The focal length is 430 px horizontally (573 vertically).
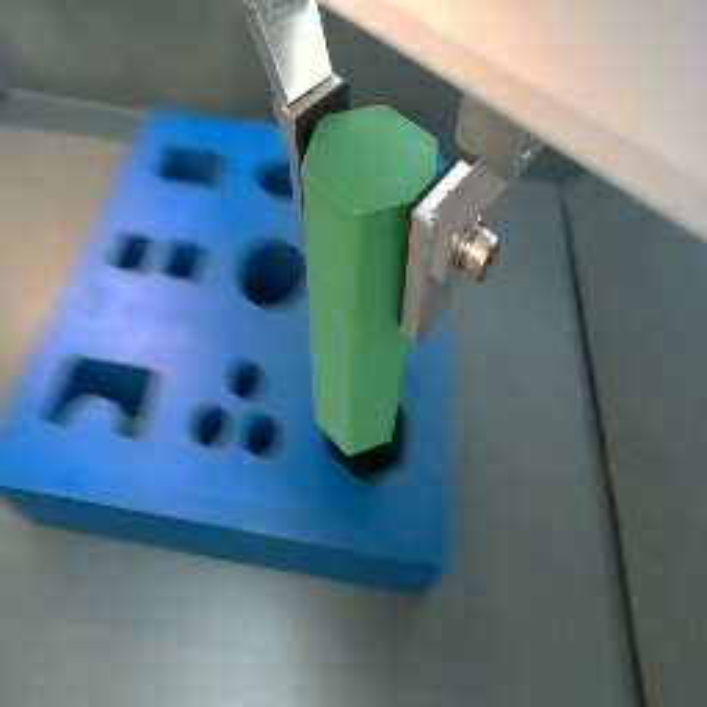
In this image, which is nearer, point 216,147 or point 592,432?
point 592,432

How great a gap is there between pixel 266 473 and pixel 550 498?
0.180 metres

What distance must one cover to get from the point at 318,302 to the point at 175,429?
0.120 metres

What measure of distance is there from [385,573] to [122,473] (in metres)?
0.136

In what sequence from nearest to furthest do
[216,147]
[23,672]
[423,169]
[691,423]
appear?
[423,169]
[23,672]
[691,423]
[216,147]

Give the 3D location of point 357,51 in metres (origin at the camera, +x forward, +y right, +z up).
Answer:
(0.354, 0.010, 0.188)

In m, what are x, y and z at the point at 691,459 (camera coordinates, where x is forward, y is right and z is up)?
(0.239, 0.194, -0.045)

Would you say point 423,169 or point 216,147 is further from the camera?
point 216,147

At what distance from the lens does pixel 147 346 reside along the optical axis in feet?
0.799

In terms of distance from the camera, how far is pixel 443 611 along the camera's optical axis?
239 millimetres

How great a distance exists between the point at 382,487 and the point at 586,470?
15.4cm

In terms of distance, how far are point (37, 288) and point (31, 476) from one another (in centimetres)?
15.8

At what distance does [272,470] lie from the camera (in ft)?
0.710

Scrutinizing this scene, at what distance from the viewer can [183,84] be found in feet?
1.355

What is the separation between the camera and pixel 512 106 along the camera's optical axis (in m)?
0.076

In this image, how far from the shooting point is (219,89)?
16.27 inches

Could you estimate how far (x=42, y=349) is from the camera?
239 mm

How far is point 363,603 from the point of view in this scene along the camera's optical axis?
0.239 meters

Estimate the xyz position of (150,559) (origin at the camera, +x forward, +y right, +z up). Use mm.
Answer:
(243, -111, -88)

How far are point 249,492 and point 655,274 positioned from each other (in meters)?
0.283

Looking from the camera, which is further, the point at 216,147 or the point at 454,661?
the point at 216,147

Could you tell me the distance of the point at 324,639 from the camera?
9.07 inches

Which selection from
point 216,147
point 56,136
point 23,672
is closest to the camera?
point 23,672
